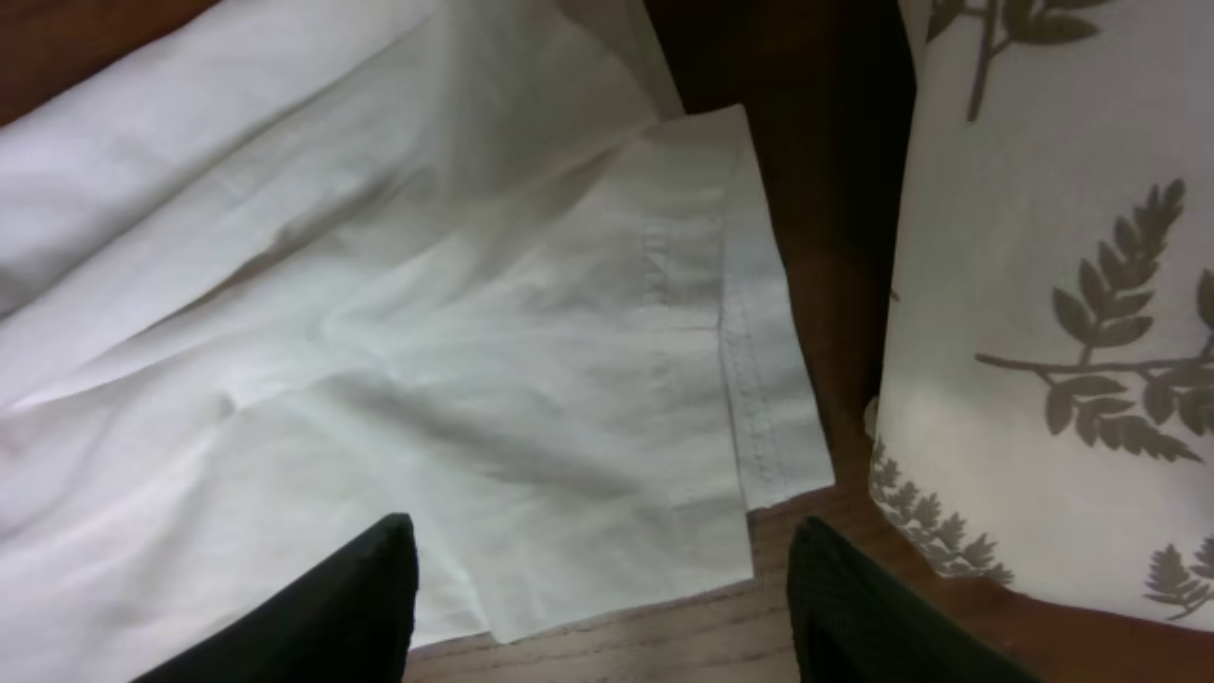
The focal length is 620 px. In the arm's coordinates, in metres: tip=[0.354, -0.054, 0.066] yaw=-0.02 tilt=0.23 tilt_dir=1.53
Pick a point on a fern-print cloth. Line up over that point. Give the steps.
Fern-print cloth: at (1044, 463)
Spot straight below the gripper: (600, 408)
Gap right in the picture ≈ 0.090 m
Gap up in the picture ≈ 0.004 m
Picture right, in the arm's axes = (cos(yaw), sin(yaw)) = (cos(-0.02), sin(-0.02)) = (1.000, -0.020)
Picture up, in the arm's axes = (-sin(yaw), cos(yaw)) = (0.020, 1.000)
Move = gap right * picture right + gap up * picture up = 0.090 * (1.000, -0.020) + 0.004 * (0.020, 1.000) = (0.090, 0.002) m
Goal = tip + move = (0.354, -0.054) + (0.090, 0.002) = (0.444, -0.052) m
Distance to move = sqrt(0.090^2 + 0.002^2) = 0.090 m
Lined up to begin with (within 0.02 m)? 0.090 >= 0.02, so no
